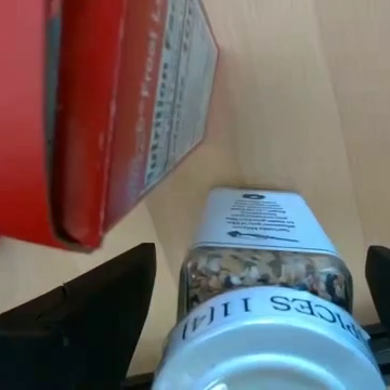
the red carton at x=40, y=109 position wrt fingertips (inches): 1.1 left, 2.0 up, 2.5 back
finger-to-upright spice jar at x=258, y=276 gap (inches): 1.2
